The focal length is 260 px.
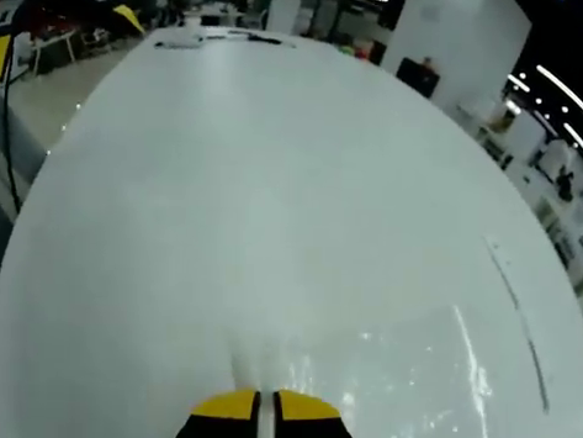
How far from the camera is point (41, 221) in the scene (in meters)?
0.15

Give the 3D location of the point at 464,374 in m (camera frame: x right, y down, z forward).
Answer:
(0.160, 0.127, 0.164)

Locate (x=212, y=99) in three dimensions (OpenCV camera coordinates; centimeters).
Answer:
(-11.4, -18.8, 35.8)

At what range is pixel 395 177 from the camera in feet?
1.10

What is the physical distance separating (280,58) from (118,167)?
2.128 ft

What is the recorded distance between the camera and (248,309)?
0.16 metres

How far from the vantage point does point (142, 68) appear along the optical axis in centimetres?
44.0

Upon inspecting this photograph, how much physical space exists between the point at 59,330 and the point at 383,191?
336mm

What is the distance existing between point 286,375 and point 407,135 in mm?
510

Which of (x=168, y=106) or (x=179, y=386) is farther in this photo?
(x=168, y=106)

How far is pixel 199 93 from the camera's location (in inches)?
14.49

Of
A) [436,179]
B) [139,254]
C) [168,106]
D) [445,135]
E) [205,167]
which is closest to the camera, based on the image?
[139,254]

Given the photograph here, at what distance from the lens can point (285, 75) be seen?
1.759ft

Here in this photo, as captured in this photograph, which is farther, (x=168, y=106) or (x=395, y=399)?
(x=168, y=106)

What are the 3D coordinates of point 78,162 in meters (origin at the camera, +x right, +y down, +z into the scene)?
(-0.223, -0.073, 0.207)

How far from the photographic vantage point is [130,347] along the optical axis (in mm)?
117

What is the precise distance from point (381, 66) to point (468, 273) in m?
2.76

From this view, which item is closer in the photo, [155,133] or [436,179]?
[155,133]

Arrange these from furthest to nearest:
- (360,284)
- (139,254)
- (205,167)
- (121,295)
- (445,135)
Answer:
(445,135) > (205,167) > (360,284) > (139,254) > (121,295)

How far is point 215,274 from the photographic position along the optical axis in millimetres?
168

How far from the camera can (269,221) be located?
214 millimetres

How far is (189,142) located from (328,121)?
0.23 meters

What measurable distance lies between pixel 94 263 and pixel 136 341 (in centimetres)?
6.9
